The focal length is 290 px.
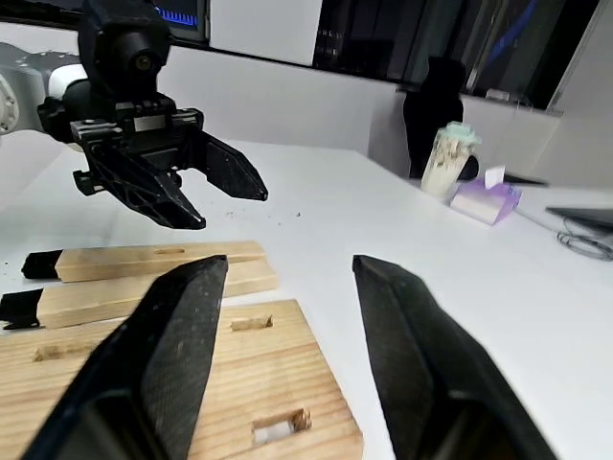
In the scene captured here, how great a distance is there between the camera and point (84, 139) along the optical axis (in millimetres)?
182

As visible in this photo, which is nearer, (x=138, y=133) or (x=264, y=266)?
(x=138, y=133)

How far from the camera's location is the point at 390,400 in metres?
0.070

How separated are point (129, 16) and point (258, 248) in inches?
8.50

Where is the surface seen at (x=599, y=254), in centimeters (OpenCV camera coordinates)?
(46.5, 1.2, 45.1)

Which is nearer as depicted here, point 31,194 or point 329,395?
point 329,395

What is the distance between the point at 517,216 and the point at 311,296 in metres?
0.493

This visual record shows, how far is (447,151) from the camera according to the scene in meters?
0.622

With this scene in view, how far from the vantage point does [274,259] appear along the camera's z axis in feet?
1.099

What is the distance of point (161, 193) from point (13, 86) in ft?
0.588

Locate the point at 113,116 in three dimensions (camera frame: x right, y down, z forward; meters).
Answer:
(-0.125, -0.086, 0.193)

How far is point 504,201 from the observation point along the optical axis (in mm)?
513

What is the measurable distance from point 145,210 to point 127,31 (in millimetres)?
108

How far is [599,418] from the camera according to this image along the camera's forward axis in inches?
8.30

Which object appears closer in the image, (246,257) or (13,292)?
(13,292)

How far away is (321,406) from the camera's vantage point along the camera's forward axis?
17.5cm

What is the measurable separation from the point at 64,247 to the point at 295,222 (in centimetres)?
26.3

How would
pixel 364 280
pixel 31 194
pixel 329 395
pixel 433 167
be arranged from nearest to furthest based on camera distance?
pixel 364 280 → pixel 329 395 → pixel 31 194 → pixel 433 167

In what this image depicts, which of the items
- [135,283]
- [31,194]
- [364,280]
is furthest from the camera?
[31,194]

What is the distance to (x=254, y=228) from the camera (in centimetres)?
38.5

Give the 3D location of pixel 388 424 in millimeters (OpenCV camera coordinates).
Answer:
(21, 44, 71)

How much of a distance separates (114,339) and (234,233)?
1.037 ft

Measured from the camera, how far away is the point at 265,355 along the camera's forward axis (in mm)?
201
